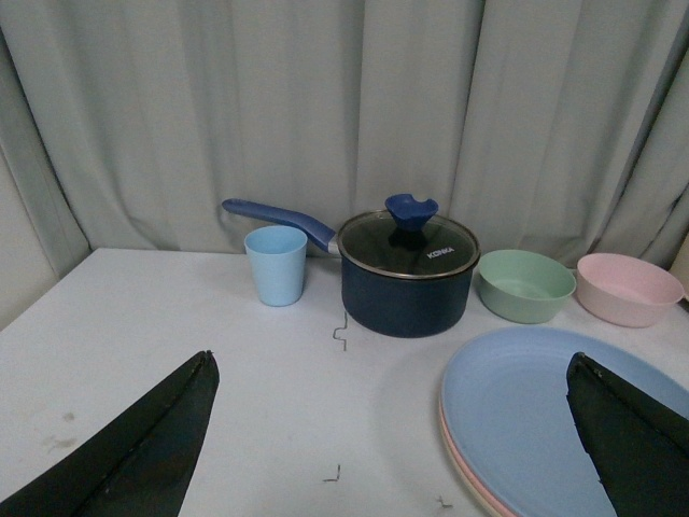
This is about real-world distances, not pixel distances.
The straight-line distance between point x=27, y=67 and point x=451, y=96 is 49 cm.
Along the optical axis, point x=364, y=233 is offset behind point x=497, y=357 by 8 cm.
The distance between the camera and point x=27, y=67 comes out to 50 cm.
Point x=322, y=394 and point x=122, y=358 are 23 cm apart.
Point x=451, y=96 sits 49 cm from the camera.
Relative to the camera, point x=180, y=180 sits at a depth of 57 cm.
